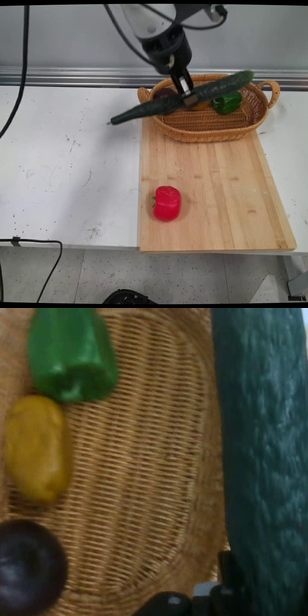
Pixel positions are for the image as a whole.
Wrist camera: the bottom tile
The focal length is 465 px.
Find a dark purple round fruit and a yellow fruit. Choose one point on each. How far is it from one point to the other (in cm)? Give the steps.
Dark purple round fruit: at (14, 571), depth ≈ 35.6 cm
Yellow fruit: at (38, 446), depth ≈ 38.2 cm
Difference in the image plane ≈ 9.7 cm
Depth difference = 38.2 - 35.6 = 2.6 cm
Total distance = √(difference in the image plane² + depth difference²) = √(9.7² + 2.6²) = 10.0 cm
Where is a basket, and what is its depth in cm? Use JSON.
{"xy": [145, 485], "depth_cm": 42.4}
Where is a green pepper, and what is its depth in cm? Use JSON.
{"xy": [68, 350], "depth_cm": 37.6}
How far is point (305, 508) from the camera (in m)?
0.149
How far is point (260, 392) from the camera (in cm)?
14.0
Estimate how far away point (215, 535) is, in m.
0.389
